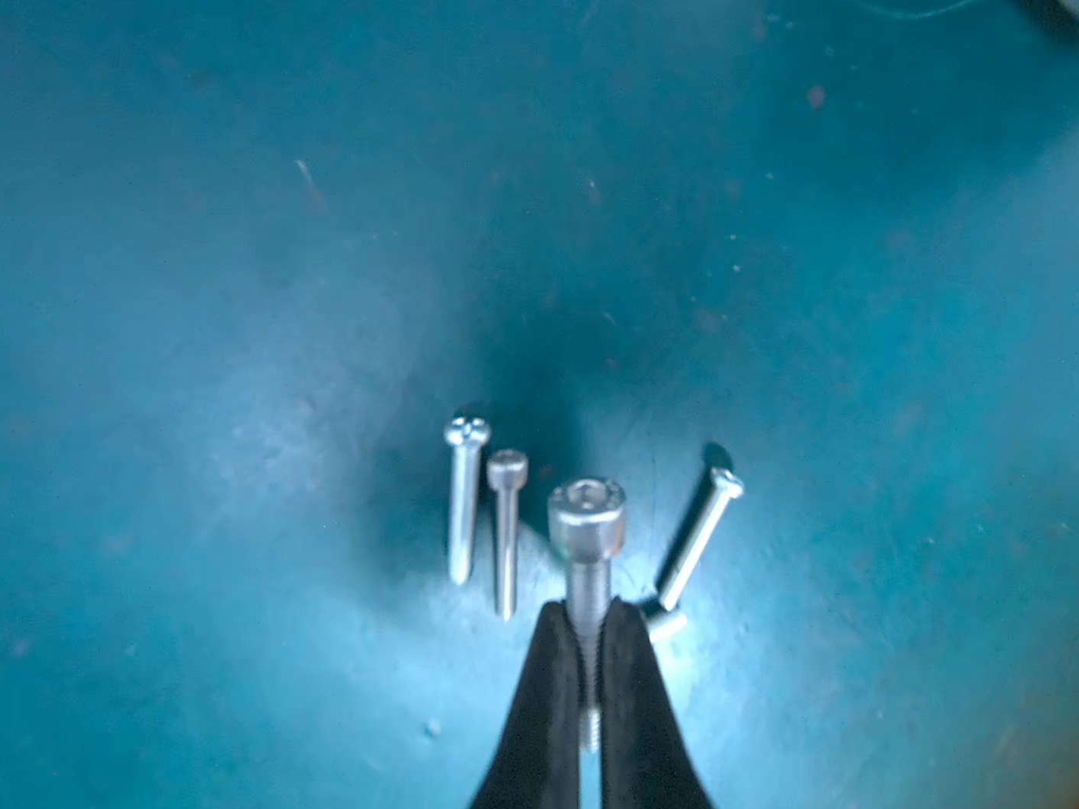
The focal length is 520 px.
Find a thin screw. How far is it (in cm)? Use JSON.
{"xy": [506, 464], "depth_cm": 10.5}
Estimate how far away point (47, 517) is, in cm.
9.7
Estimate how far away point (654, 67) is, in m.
0.101
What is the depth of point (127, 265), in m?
0.093
